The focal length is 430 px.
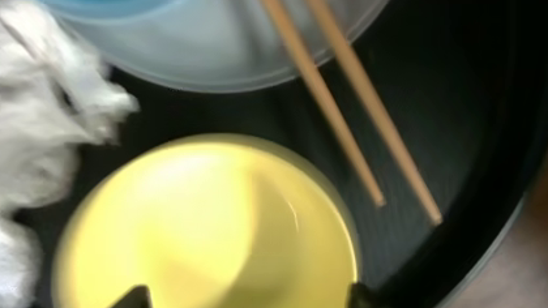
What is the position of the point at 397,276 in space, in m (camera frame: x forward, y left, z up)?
(0.234, -0.067, -0.067)

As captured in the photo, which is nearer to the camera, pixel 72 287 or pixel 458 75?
pixel 72 287

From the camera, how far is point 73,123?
7.05 inches

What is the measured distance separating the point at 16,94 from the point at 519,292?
281 mm

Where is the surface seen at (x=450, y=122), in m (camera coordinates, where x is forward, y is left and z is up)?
(0.227, -0.092, 0.017)

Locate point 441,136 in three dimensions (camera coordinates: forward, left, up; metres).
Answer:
(0.227, -0.088, 0.009)

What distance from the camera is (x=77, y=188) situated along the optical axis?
21.1cm

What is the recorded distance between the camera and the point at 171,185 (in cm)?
20.9

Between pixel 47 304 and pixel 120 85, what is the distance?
122mm

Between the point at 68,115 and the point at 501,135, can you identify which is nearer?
the point at 68,115

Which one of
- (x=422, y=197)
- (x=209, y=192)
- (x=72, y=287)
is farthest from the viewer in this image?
(x=209, y=192)

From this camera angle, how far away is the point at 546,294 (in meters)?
0.249

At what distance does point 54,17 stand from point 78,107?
1.52 inches

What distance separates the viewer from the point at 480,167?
23.1 cm

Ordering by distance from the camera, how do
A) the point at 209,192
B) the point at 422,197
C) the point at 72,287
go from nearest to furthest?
the point at 72,287
the point at 422,197
the point at 209,192

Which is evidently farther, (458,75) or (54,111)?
(458,75)

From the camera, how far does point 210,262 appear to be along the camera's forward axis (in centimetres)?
21.9

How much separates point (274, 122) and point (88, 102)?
0.089m

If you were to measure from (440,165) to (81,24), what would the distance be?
191mm

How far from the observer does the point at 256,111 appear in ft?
0.707

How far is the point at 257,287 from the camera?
22.2 centimetres

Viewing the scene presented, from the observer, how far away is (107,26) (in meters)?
0.194

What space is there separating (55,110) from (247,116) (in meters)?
0.089
